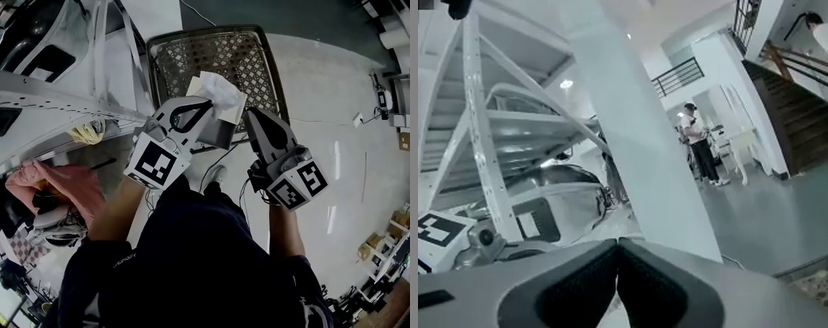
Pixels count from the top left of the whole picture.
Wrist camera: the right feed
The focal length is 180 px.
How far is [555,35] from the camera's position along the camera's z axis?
2.424 feet

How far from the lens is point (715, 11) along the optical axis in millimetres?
4068

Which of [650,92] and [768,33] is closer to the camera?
[650,92]

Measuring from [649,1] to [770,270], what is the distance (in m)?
6.17

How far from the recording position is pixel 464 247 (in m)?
0.18

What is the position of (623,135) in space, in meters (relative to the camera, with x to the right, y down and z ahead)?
(0.002, -0.104, 0.673)

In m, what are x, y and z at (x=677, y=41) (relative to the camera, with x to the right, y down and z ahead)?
(1.707, -3.729, 4.811)

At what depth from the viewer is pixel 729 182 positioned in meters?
2.87

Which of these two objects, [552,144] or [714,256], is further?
[552,144]

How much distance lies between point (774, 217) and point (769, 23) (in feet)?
11.28

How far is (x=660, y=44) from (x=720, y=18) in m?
2.03

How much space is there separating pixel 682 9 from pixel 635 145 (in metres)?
5.93

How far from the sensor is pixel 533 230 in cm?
55.1

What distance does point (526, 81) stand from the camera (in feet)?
1.65

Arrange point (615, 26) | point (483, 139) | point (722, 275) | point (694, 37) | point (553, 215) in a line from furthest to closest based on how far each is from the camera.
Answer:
point (694, 37), point (615, 26), point (553, 215), point (483, 139), point (722, 275)

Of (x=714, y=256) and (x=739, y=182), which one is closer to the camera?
(x=714, y=256)

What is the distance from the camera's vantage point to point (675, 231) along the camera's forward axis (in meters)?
0.66

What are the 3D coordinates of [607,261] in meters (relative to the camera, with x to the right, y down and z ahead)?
(-0.008, 0.054, 0.098)

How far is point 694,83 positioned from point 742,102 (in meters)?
2.91

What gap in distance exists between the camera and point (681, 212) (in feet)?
2.10

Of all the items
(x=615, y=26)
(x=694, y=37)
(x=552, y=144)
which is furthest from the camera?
(x=694, y=37)

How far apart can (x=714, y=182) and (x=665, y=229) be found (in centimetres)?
295.1

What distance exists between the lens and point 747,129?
7.656ft
